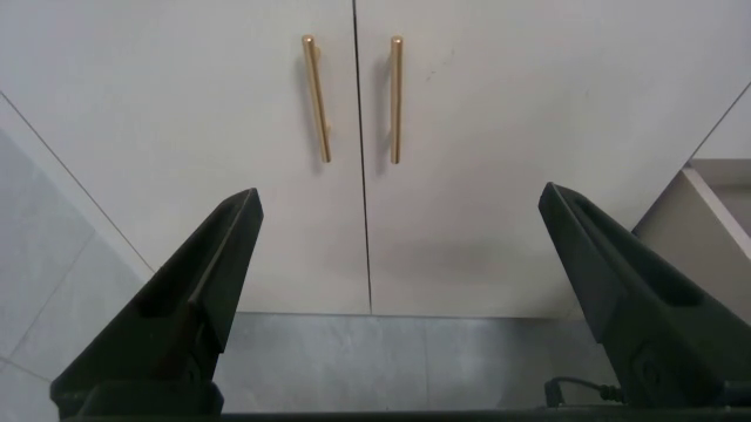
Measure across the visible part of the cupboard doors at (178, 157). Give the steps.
True size ≈ 35.7 cm
Endpoints: (58, 157), (359, 157)
Apparent size = 359 - 58 = 301 px
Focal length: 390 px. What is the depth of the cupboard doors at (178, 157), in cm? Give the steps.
Depth = focal length × true size / apparent size = 390 × 35.7 / 301 = 46.3 cm
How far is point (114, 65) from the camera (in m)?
0.359
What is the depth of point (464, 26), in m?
0.327
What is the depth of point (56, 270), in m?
0.534
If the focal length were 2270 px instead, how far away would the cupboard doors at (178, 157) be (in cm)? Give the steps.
Depth = focal length × true size / apparent size = 2270 × 35.7 / 301 = 269.2 cm
